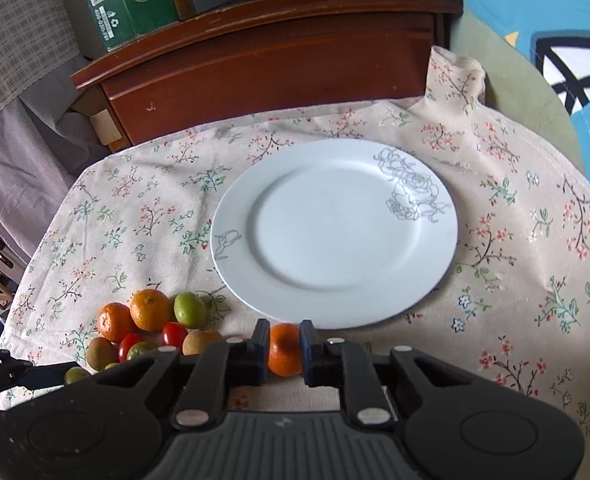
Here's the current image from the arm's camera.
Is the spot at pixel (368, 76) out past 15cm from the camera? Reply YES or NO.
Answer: YES
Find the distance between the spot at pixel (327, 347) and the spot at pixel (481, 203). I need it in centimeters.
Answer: 22.9cm
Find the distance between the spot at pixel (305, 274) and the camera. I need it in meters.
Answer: 0.226m
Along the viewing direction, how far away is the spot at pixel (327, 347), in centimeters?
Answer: 10.0cm
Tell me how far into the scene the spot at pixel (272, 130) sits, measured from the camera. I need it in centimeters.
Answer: 34.6cm
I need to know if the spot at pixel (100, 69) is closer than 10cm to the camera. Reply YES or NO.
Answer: NO
